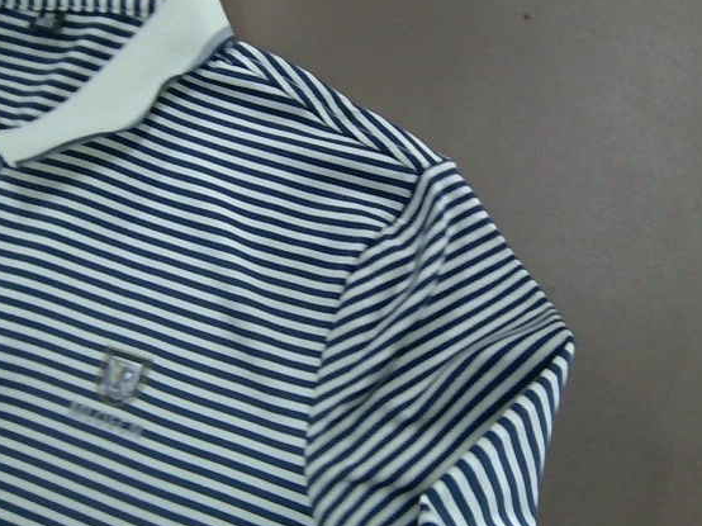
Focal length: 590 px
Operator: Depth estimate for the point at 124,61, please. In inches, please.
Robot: 10.9
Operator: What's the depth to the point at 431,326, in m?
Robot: 0.225
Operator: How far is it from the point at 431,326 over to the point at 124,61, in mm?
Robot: 188
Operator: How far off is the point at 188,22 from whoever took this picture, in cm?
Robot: 27.4
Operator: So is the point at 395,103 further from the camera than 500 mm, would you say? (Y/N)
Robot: N.
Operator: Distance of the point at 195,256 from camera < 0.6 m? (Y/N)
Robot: Y.
